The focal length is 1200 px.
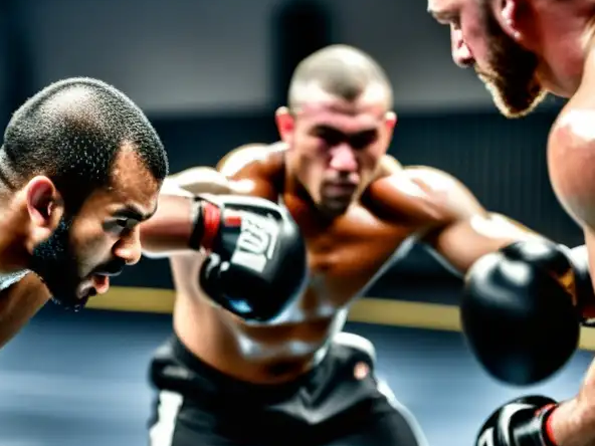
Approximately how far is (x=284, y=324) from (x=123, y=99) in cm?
133

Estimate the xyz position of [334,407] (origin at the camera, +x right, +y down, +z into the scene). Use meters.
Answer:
(0.10, 0.52, 3.36)

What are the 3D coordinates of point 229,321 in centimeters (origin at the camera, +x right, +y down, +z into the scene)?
(-19, 28, 331)

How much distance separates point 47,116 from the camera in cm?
205

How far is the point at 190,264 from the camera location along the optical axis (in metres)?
3.33

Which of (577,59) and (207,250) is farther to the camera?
(207,250)

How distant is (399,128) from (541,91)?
862 centimetres

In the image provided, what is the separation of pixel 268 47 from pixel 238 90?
542 millimetres

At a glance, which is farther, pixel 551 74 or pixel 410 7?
pixel 410 7

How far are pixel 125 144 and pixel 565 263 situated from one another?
2.82ft

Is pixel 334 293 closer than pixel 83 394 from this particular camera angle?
Yes

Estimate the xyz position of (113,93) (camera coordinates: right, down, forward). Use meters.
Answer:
(-0.33, -0.23, 2.12)

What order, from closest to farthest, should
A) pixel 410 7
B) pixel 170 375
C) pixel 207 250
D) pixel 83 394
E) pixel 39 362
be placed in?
1. pixel 207 250
2. pixel 170 375
3. pixel 83 394
4. pixel 39 362
5. pixel 410 7

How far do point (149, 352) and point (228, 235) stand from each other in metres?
5.99

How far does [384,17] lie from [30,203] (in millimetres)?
9072

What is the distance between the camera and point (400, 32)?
35.5ft

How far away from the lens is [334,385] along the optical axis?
343 cm

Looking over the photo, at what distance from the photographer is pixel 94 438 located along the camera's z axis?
19.6 ft

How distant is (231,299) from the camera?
2.76 m

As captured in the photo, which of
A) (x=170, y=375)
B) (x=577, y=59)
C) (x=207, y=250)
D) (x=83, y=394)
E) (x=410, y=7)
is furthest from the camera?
(x=410, y=7)

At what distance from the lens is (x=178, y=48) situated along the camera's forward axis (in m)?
12.0

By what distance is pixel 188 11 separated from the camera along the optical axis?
11956mm

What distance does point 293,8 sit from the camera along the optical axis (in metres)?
10.9
